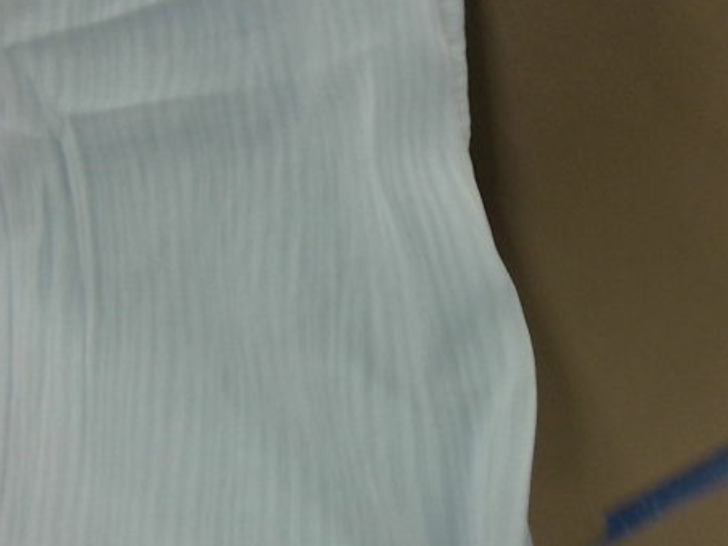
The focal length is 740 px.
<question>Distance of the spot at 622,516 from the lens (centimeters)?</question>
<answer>22.8</answer>
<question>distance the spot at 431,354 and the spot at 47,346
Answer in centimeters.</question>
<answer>13.7</answer>
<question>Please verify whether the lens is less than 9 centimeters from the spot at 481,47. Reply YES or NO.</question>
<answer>NO</answer>
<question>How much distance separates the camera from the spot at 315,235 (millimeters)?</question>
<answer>231</answer>
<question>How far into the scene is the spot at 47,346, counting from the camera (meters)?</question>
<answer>0.264</answer>
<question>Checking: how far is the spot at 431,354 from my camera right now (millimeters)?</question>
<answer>214</answer>
